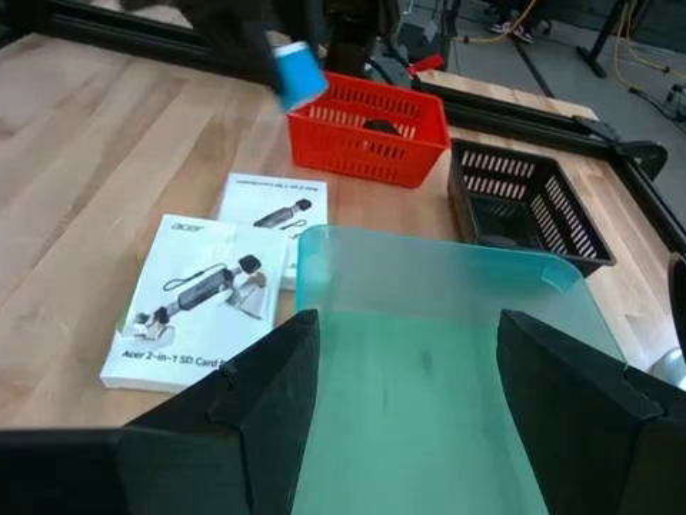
- Along the tool's pointing axis, how far past the tip is the teal bin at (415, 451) in centimeters?
- 11 cm.
- Which way must you shift to be aligned with the black tray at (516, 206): left or right?
- Right.
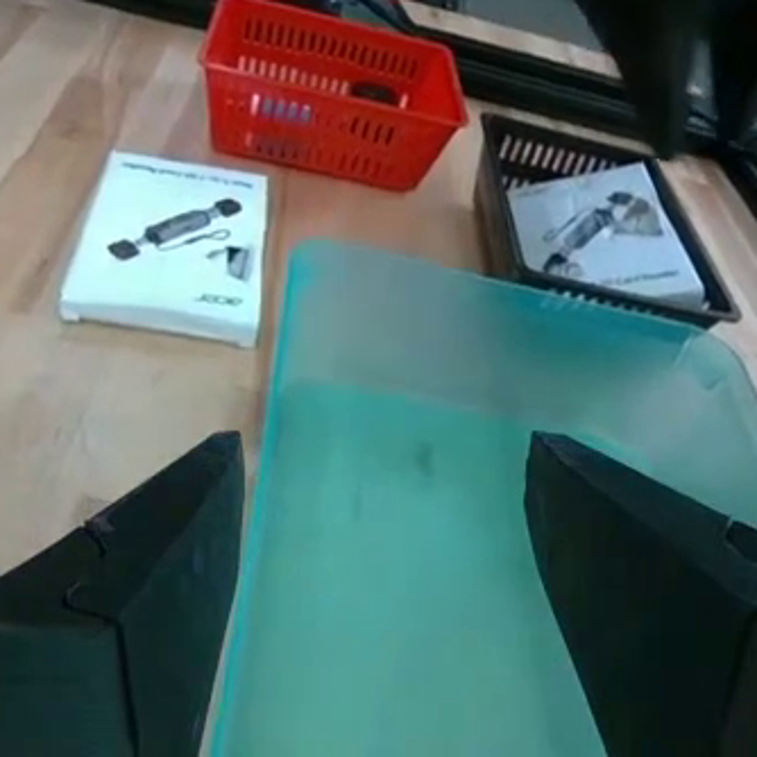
- Along the tool's pointing axis, how far past the tip is the black tray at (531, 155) in centimeters?
- 36 cm.
- Which way must you shift to be aligned with the black tray: left or right?
- Right.
